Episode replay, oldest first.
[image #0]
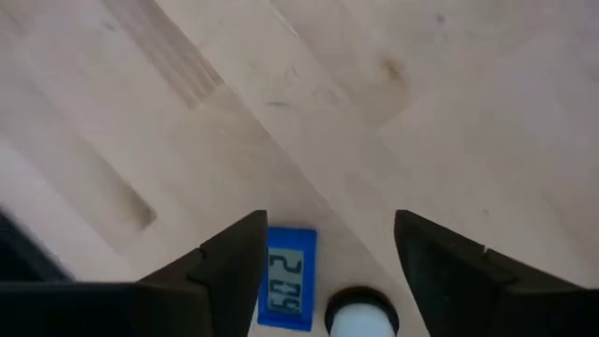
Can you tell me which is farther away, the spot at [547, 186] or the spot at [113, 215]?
the spot at [113, 215]
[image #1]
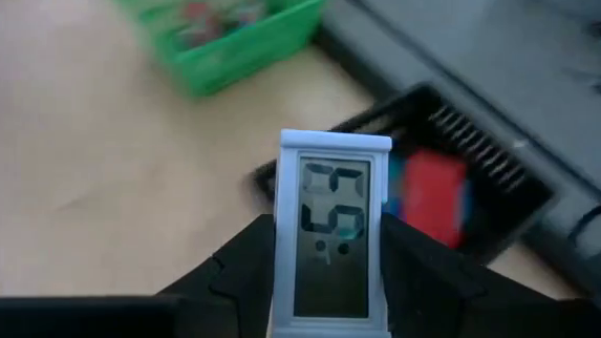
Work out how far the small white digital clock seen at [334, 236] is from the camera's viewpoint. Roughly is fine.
4 inches
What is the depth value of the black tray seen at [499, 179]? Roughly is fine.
9 inches
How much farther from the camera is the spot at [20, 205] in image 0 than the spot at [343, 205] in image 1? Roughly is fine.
4 inches
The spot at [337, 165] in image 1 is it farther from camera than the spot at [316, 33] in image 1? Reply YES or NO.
NO
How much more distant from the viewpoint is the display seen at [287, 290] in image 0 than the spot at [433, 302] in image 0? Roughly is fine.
4 inches
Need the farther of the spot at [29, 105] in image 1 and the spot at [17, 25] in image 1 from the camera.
the spot at [17, 25] in image 1
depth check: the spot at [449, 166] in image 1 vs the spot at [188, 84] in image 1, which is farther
the spot at [188, 84] in image 1
